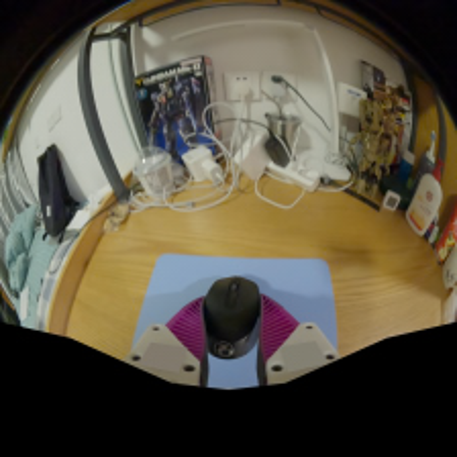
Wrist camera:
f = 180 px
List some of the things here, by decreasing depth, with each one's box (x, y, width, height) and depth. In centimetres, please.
- white power adapter: [182, 145, 42, 41], 38.6 cm
- white power adapter: [235, 133, 36, 49], 34.6 cm
- clear plastic container: [133, 147, 42, 53], 33.8 cm
- metal cup: [265, 112, 37, 39], 33.4 cm
- white power strip: [267, 161, 53, 31], 32.7 cm
- robot model kit box: [135, 55, 85, 108], 32.1 cm
- blue mouse pad: [133, 255, 204, 135], 21.7 cm

